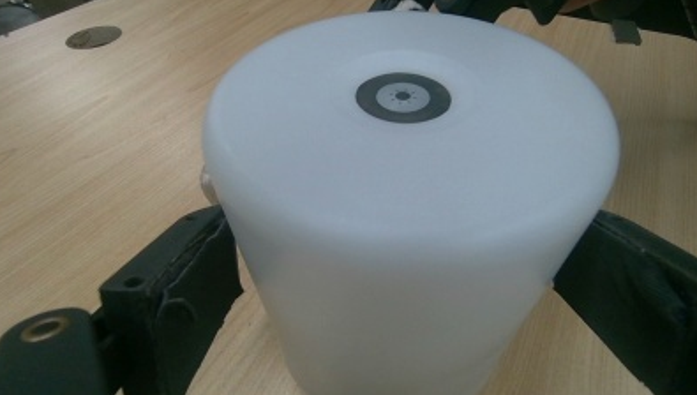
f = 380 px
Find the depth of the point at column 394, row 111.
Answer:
6.7 centimetres
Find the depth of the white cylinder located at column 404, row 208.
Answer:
5.2 centimetres
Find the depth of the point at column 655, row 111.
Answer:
27.2 centimetres
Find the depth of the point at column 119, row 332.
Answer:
6.2 centimetres
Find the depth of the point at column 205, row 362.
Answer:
16.1 centimetres
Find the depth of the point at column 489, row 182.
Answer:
5.6 centimetres
